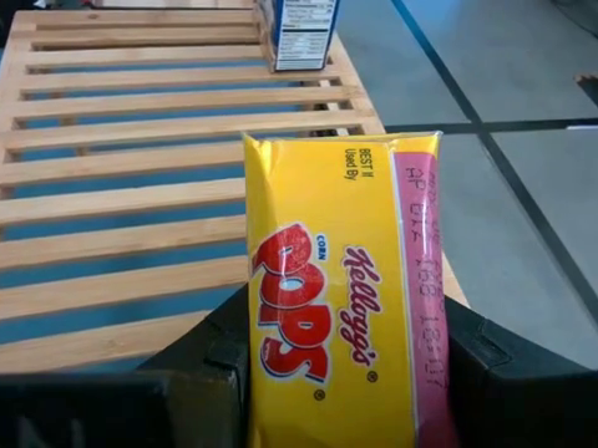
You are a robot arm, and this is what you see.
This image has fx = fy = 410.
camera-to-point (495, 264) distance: 1.44 m
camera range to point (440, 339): 0.07 m
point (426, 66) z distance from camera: 2.13 m
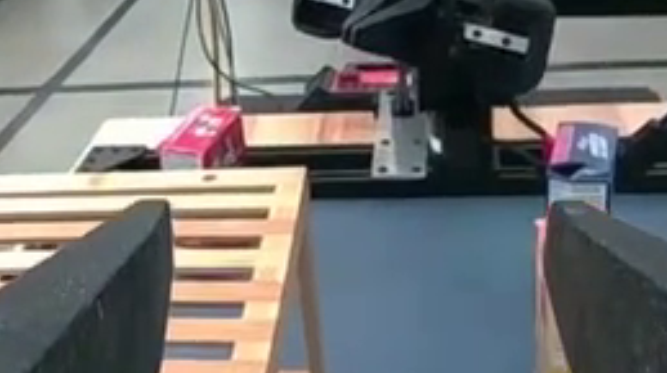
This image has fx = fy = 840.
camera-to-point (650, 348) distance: 0.08 m
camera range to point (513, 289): 0.66 m
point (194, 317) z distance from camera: 0.41 m
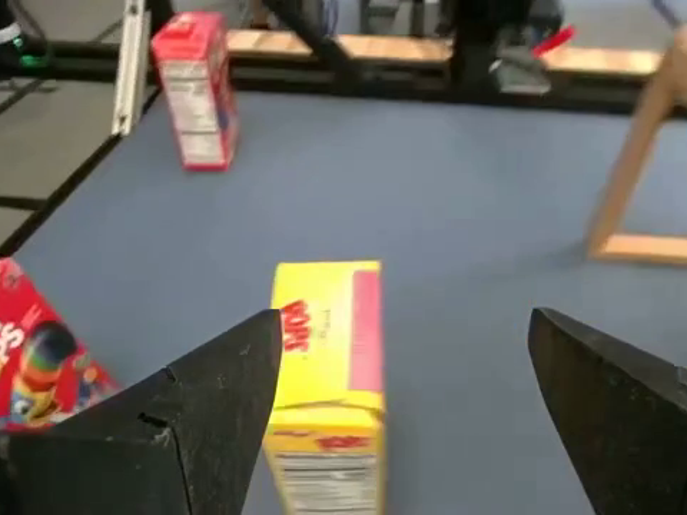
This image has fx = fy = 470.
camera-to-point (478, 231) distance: 0.38 m
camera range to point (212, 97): 0.40 m
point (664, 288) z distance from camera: 0.33 m
